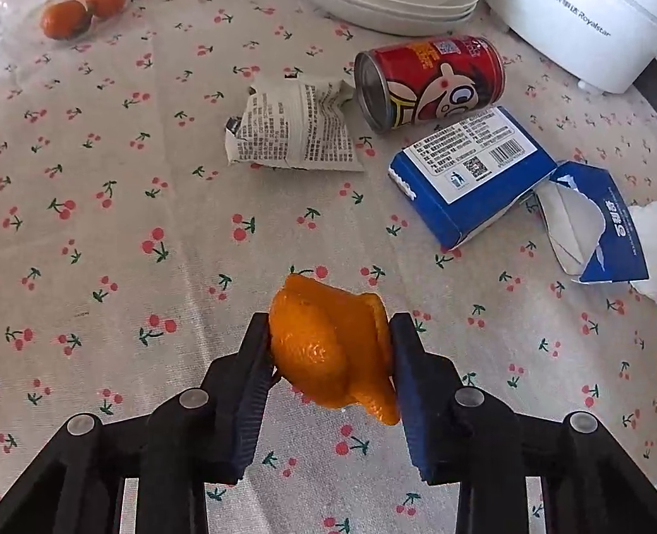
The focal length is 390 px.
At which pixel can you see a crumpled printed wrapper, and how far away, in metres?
[292, 124], 0.187 metres

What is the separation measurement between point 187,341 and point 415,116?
0.171 m

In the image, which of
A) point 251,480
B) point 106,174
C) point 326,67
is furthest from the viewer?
point 326,67

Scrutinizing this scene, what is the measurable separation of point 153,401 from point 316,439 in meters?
0.072

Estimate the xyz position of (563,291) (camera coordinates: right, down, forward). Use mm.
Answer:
(139, 18, 200)

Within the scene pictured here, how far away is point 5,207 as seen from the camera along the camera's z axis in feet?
0.541

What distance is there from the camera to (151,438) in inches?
2.60

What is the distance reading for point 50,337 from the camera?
5.86 inches

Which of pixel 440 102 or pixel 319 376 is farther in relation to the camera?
pixel 440 102

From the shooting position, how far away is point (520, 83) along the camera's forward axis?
0.920 feet

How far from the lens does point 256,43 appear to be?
24.6cm

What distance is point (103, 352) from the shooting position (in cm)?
15.3

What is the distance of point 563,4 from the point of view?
24.5 cm

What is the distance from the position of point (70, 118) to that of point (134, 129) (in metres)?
0.051

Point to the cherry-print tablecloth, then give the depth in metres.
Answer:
(92, 241), 0.170 metres

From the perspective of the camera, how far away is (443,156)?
0.651ft

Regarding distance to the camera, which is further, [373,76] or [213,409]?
[373,76]

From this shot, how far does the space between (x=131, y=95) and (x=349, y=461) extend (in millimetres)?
244

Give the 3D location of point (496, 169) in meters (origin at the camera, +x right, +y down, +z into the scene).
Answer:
(0.094, -0.053, 0.197)

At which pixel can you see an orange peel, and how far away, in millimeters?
[326, 349], 97 millimeters
